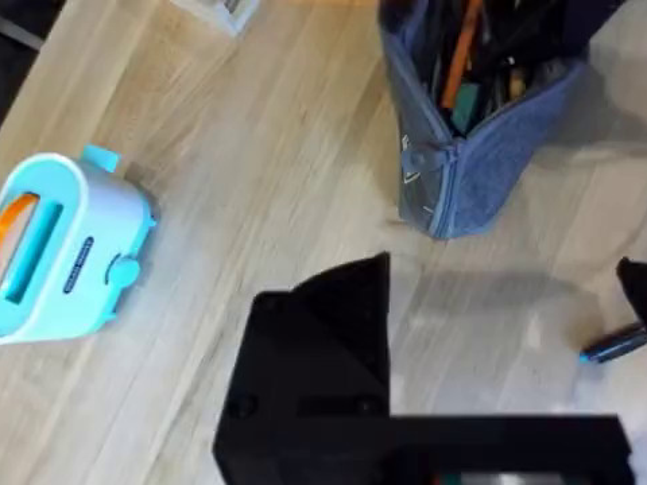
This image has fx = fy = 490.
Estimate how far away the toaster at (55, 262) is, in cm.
33.7
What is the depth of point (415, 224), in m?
0.37
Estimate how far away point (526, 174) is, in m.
0.40
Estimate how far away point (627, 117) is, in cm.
39.3
